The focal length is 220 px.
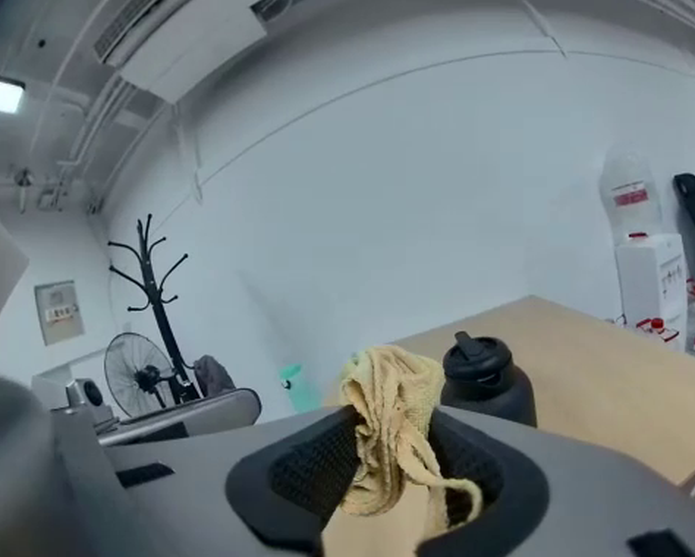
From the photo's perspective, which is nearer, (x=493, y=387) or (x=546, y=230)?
(x=493, y=387)

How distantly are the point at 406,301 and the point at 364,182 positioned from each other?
28.21 inches

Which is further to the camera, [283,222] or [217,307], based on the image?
[217,307]

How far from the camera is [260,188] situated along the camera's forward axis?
1.45 meters

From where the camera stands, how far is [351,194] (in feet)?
4.14

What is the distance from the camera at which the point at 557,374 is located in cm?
36.0

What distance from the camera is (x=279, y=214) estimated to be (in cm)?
141.3

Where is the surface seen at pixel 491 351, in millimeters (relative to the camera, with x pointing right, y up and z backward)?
(191, -97, -250)

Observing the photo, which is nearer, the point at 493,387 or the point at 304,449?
the point at 304,449

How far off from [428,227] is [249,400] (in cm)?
116.6

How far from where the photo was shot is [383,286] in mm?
1235

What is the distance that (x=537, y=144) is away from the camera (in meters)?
0.89

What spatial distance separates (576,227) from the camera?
2.771 ft

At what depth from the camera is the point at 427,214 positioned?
1.13 m

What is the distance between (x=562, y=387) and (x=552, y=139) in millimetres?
1371

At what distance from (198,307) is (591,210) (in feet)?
9.30

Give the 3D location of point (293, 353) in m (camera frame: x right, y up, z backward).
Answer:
(-0.367, -0.499, -1.458)

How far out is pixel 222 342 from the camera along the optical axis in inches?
66.05

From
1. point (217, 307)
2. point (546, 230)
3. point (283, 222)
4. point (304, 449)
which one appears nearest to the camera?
point (304, 449)

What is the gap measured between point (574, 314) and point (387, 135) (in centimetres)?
128.6

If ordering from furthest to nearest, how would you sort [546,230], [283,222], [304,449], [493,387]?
[283,222]
[546,230]
[493,387]
[304,449]

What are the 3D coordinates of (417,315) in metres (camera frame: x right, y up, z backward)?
(0.383, -0.208, -1.185)

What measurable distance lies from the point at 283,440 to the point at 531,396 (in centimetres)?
32.4
